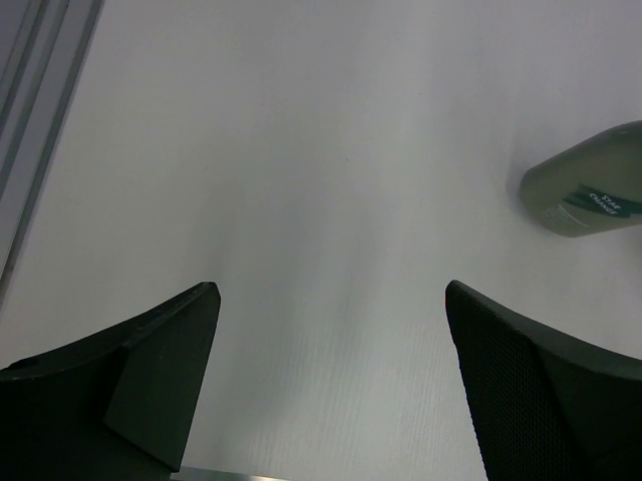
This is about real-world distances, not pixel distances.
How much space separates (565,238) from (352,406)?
27.8 centimetres

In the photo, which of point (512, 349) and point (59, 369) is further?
point (512, 349)

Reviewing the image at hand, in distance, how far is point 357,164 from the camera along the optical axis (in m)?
0.389

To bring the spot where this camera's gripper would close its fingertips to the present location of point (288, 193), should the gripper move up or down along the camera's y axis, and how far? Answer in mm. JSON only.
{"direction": "up", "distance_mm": 64}

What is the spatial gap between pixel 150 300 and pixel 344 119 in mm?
251

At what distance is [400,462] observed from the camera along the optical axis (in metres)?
0.349

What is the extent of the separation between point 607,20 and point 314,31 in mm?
354

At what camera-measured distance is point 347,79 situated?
1.324 feet

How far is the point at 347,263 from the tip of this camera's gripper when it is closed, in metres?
0.223

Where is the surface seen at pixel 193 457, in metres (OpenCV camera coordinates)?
(-0.112, 0.182, 0.327)

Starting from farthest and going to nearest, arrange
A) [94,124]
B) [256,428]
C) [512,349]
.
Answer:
[94,124]
[256,428]
[512,349]

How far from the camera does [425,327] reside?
0.371m

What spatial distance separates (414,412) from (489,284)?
14.3cm

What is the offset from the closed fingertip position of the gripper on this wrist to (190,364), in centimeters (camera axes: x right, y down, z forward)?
(-4.3, 1.9, -2.9)

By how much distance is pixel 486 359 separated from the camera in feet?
0.360

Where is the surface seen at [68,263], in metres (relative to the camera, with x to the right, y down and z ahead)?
(-0.225, 0.019, 0.339)

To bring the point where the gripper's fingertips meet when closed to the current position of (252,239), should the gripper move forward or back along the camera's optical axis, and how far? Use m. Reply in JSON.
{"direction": "forward", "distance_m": 0.214}

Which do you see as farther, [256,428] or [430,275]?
[430,275]

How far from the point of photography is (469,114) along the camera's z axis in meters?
0.416

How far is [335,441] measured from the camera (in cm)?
34.4

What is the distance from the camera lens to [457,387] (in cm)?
36.6

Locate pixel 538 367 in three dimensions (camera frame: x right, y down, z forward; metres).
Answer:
(0.045, 0.026, 0.081)

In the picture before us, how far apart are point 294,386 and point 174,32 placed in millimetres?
361

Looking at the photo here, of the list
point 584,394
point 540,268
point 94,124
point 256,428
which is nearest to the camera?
point 584,394

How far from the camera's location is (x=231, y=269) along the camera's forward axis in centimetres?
35.6

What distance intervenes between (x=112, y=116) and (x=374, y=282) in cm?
29.2

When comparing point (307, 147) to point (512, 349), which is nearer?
point (512, 349)
